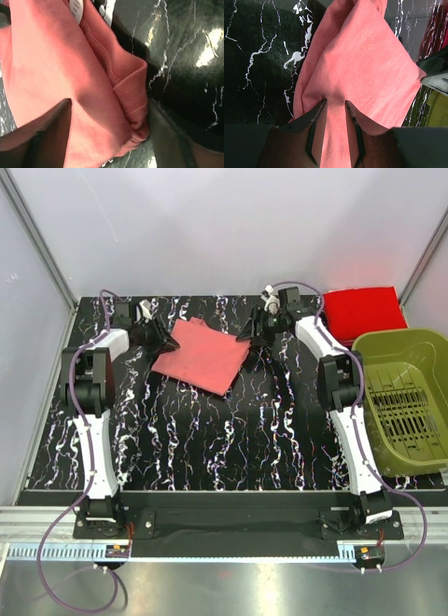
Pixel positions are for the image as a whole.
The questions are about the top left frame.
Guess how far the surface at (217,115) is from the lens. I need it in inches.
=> 4.7 in from the camera.
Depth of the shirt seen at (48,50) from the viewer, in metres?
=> That's 0.171 m.
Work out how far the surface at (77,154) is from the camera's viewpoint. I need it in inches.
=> About 7.2 in.
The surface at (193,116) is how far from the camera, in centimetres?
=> Roughly 13.1 cm from the viewpoint.
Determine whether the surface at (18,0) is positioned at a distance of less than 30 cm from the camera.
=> Yes
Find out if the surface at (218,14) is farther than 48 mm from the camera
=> Yes
